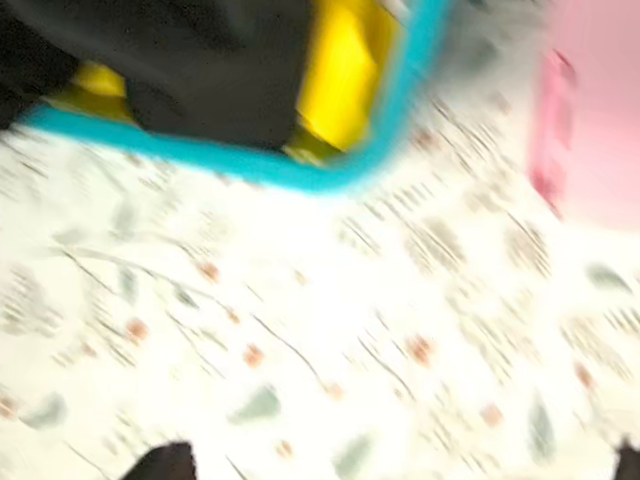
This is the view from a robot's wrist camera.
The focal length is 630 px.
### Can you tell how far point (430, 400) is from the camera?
Approx. 348 millimeters.

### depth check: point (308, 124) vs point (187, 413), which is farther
Point (187, 413).

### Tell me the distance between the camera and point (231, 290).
Approx. 402 millimeters.

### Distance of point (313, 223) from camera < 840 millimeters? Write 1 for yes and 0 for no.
1

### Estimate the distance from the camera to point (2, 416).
Approx. 428 millimeters.

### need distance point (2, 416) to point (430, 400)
Approx. 257 millimeters.

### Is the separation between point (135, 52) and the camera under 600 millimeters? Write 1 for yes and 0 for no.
1

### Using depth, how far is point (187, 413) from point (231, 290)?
Approx. 66 millimeters.

